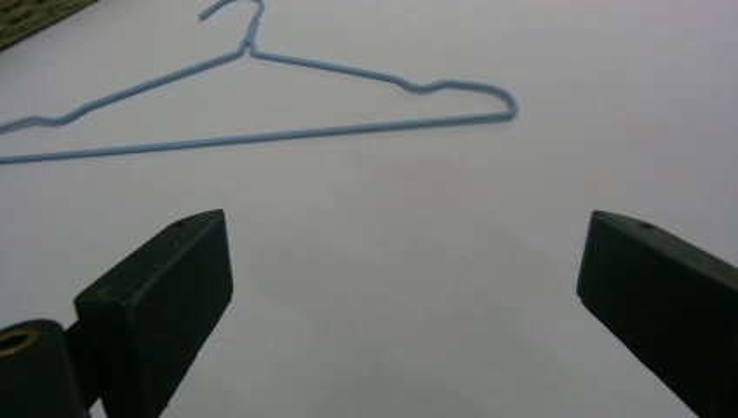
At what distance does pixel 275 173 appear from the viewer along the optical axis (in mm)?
248

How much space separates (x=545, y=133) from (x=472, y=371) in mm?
166

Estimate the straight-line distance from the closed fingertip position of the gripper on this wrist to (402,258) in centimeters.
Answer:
10.0

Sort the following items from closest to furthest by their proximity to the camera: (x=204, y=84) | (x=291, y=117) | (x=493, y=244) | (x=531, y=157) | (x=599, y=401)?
(x=599, y=401)
(x=493, y=244)
(x=531, y=157)
(x=291, y=117)
(x=204, y=84)

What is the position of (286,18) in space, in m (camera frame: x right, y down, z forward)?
(-0.076, -0.176, 0.349)

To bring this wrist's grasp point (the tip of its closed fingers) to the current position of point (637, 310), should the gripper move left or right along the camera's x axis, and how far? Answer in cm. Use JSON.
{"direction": "right", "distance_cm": 4.8}

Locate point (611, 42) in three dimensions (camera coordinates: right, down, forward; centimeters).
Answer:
(19.8, -13.5, 30.5)

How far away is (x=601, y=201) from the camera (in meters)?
0.224

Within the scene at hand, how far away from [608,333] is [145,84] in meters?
0.361

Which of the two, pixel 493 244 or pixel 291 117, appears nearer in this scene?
pixel 493 244

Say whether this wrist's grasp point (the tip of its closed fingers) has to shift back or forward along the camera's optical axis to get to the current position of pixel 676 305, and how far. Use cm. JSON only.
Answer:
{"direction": "back", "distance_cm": 4.2}

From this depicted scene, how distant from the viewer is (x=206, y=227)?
0.266 ft

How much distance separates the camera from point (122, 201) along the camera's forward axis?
24.2cm

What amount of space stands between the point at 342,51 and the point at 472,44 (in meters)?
0.108

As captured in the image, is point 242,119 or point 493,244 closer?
point 493,244

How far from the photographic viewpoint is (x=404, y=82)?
28.9cm

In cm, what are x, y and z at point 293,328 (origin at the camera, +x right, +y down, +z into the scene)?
(-3.8, 6.1, 19.2)

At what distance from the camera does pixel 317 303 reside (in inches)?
7.81

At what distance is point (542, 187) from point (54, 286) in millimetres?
289

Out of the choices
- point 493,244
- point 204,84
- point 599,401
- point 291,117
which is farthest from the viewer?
point 204,84

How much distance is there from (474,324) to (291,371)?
0.092 meters

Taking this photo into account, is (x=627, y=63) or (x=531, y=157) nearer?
(x=531, y=157)

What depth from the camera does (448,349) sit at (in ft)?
0.598

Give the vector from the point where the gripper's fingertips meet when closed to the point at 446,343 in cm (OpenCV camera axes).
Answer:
(2.9, 5.9, 7.1)

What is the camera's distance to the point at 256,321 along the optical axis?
194 mm

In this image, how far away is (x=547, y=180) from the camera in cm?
23.4

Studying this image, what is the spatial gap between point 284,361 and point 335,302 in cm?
3.7
